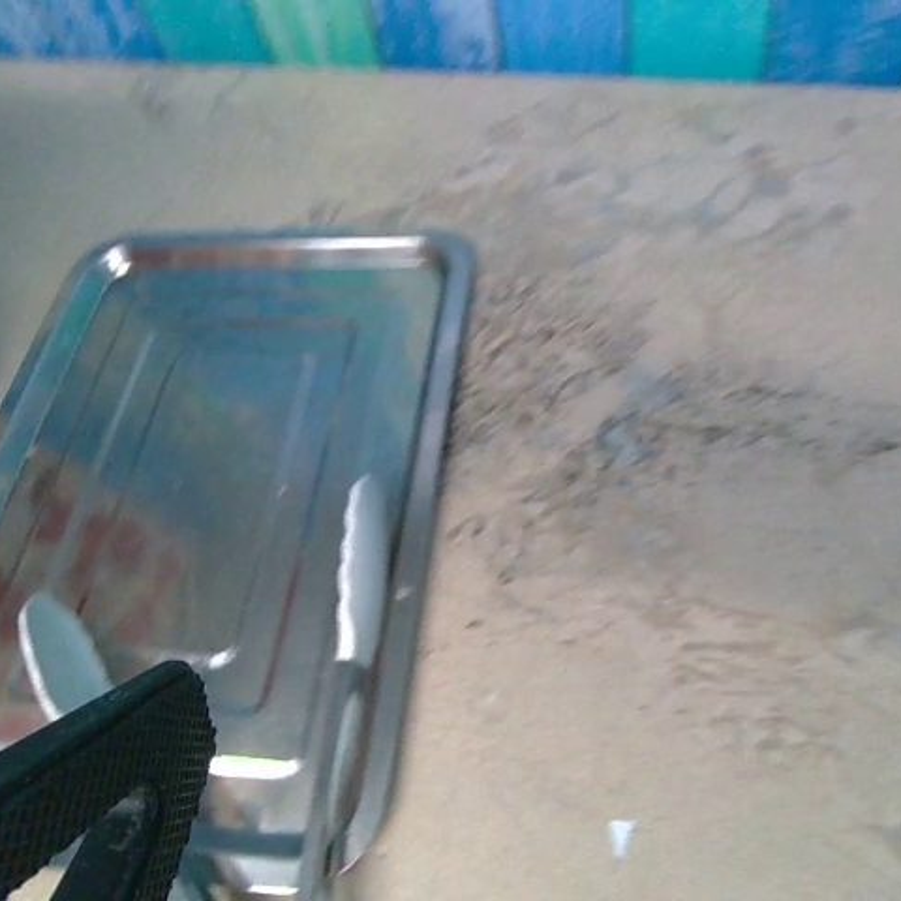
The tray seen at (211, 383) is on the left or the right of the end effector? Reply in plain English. The tray? left.
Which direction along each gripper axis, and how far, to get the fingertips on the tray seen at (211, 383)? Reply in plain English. Shift 20.1 cm left, 9.0 cm down and 31.6 cm forward.
